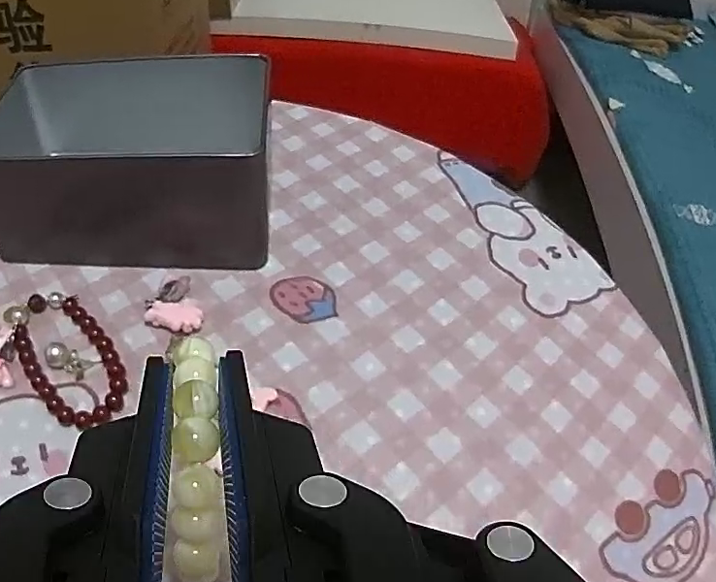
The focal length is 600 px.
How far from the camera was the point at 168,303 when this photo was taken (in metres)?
0.266

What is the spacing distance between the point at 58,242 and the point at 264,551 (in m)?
0.244

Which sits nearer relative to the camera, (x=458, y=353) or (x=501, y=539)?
(x=501, y=539)

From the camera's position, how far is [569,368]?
27.2 centimetres

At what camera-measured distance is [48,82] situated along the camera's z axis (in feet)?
0.962

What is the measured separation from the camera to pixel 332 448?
23.4 centimetres

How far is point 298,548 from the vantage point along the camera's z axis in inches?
2.97

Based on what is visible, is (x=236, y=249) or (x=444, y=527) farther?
(x=236, y=249)

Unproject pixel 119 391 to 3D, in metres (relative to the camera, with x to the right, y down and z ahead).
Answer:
(-0.097, 0.044, 0.234)

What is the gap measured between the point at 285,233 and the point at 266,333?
65mm

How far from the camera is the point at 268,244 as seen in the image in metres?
0.287

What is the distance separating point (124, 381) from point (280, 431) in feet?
0.537

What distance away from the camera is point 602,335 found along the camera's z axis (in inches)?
11.28

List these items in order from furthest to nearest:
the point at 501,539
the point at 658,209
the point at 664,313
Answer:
1. the point at 658,209
2. the point at 664,313
3. the point at 501,539

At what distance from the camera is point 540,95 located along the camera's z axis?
1.274 metres

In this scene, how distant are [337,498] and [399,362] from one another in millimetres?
185

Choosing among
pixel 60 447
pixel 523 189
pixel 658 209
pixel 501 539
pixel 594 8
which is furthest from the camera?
pixel 523 189

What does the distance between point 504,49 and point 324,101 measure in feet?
1.407

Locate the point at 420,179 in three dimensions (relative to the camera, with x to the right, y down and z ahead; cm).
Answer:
(3.8, -6.4, 35.0)

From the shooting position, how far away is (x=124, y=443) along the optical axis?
90 millimetres

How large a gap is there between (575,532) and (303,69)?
1.191 meters

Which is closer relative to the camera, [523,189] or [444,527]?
[444,527]

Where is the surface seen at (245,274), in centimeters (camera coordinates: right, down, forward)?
(-5.4, -0.8, 28.9)
